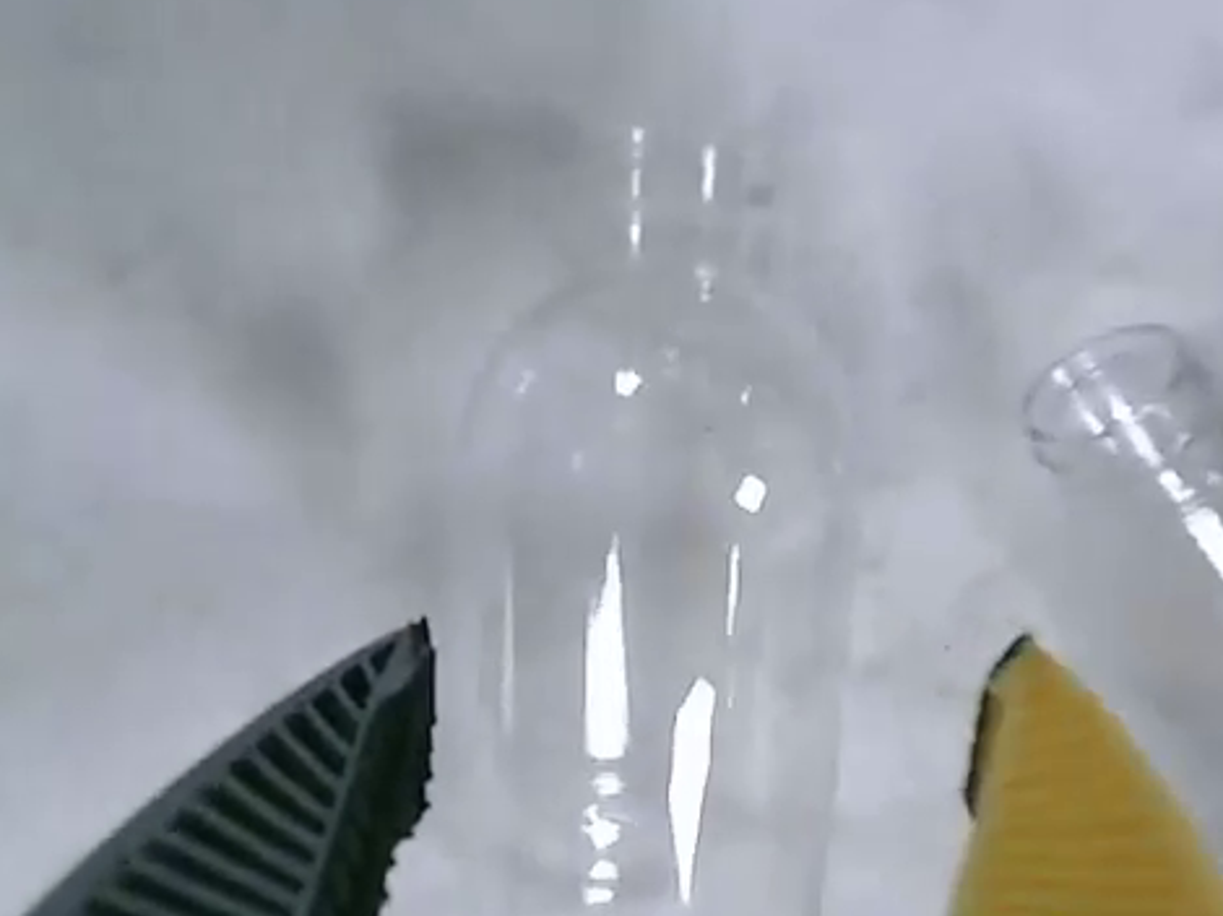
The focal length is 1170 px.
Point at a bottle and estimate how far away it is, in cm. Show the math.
Position in the image: (651, 461)
Opposite edges: (457, 580), (850, 585)
Apparent span = sqrt((850 - 457)^2 + (585 - 580)^2) = 393 px
Real span ≈ 5.1 cm
Distance = focal length * real span / apparent span = 1170 * 5.1 / 393 = 15.2 cm
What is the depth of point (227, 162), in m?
0.131
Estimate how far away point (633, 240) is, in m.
0.136
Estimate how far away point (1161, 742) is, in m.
0.163
